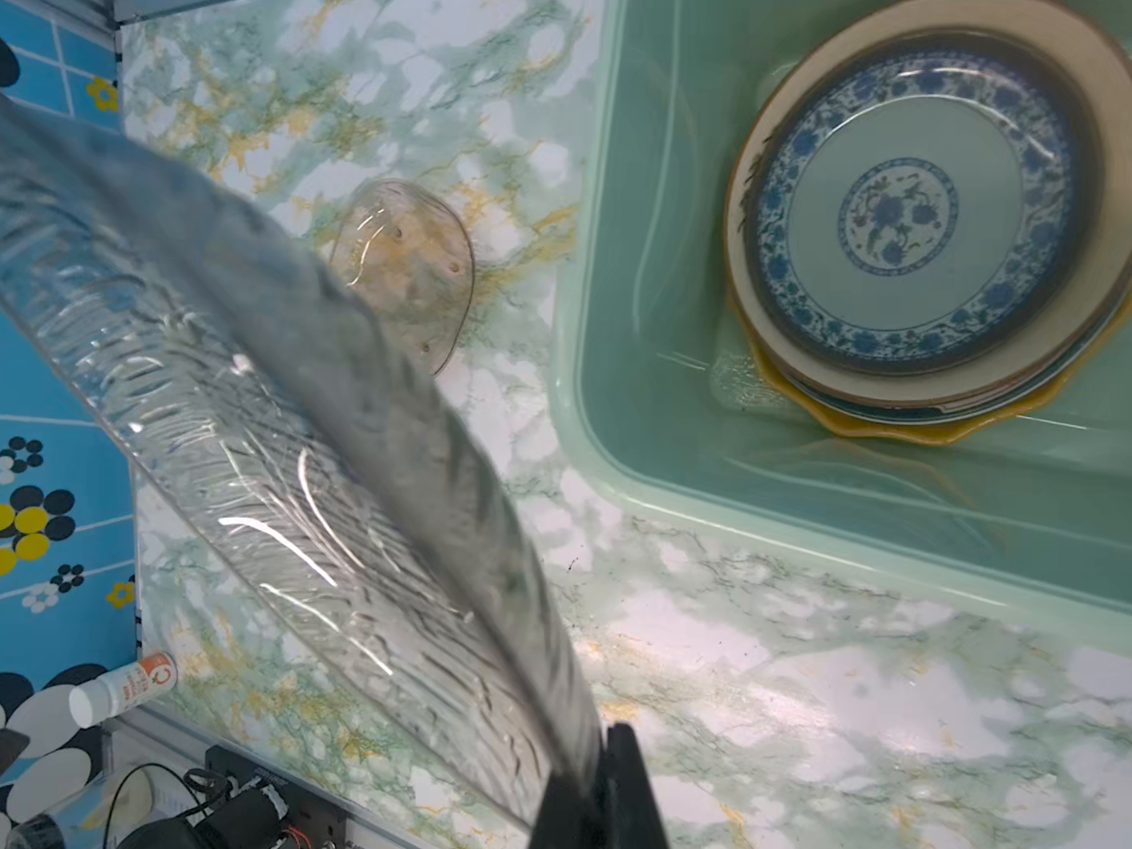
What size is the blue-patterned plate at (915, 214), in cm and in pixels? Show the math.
Actual size ≈ 14.0 cm
Edge pixels: (867, 63), (965, 359)
Size in the image = √((965 - 867)² + (359 - 63)²) = 312 px
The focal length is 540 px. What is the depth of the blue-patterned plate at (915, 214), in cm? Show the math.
Depth = focal length · actual size / size in the image = 540 · 14.0 / 312 = 24.2 cm
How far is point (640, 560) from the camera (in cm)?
38.4
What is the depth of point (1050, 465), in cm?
29.2
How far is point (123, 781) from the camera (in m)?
0.655
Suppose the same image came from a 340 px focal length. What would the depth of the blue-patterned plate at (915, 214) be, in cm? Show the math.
Depth = focal length · actual size / size in the image = 340 · 14.0 / 312 = 15.3 cm
